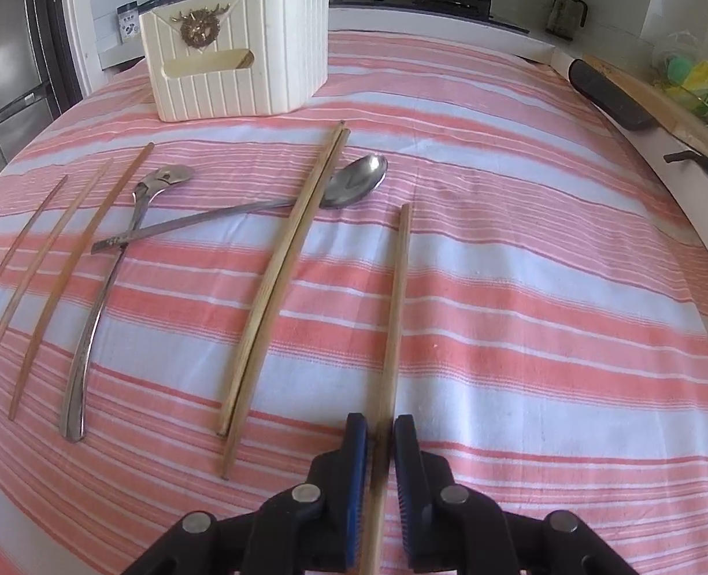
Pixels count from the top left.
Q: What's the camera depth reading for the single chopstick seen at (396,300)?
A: 15.5cm.
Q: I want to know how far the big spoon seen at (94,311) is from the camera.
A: 14.9cm.
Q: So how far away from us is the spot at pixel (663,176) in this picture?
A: 24.2cm.
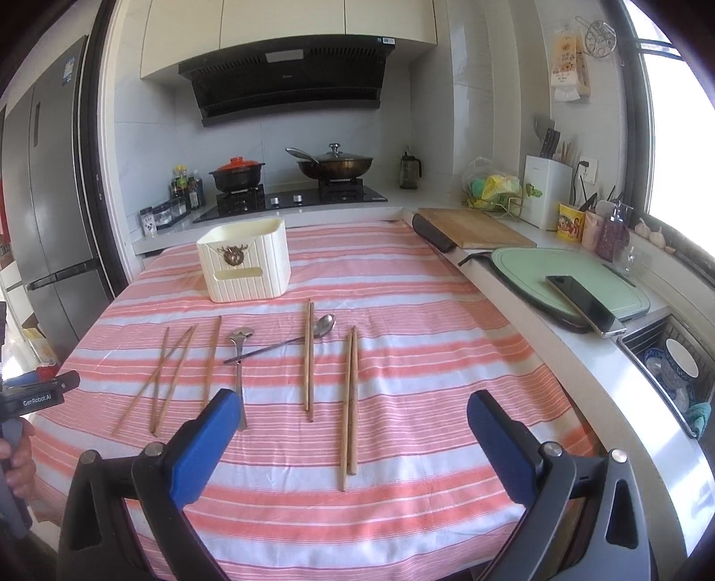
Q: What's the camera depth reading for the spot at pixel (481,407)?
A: 9.7cm.
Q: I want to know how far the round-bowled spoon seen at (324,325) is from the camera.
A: 40.4cm.
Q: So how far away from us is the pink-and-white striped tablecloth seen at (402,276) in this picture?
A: 55.4cm.
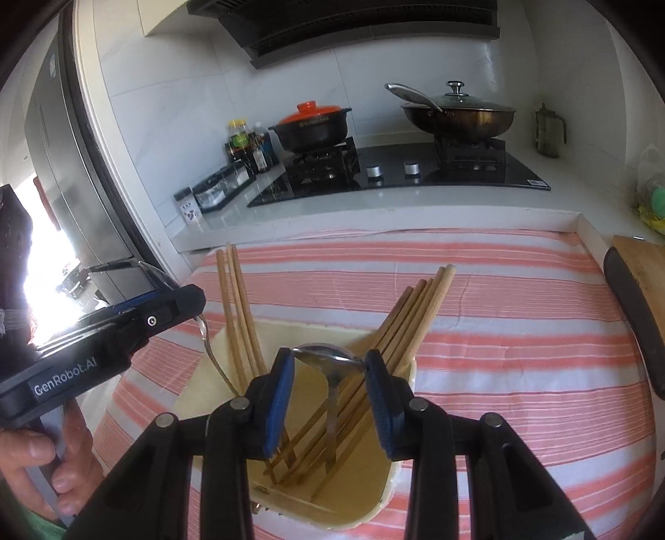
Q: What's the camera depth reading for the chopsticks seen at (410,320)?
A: 14.5cm.
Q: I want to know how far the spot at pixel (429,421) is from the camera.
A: 6.5cm.
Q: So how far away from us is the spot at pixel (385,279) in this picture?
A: 37.9cm.
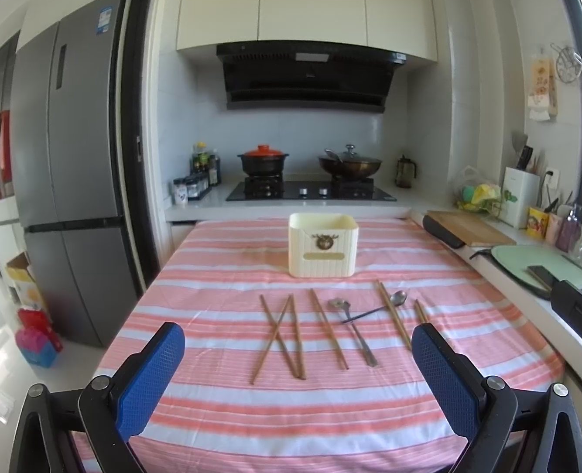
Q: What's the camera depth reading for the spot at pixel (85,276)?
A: 103.9cm.
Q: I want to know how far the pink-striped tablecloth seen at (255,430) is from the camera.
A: 27.1cm.
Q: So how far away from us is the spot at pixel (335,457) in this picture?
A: 23.3cm.
